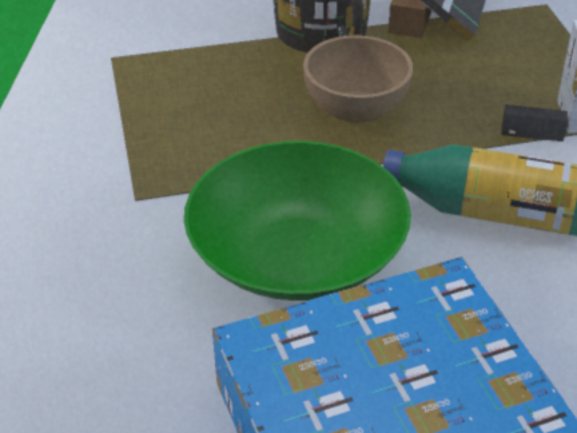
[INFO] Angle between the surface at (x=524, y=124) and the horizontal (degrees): 90
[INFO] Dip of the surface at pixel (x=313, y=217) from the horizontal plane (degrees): 5
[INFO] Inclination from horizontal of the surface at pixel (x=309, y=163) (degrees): 56
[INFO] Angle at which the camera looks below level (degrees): 42
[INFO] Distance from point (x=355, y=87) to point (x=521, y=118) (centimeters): 15.6
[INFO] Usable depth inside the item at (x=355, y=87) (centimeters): 4.3
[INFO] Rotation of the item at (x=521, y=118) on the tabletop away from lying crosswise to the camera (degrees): 11
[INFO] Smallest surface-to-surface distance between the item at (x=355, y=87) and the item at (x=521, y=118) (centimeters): 8.5
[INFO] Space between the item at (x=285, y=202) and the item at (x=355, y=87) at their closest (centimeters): 6.1
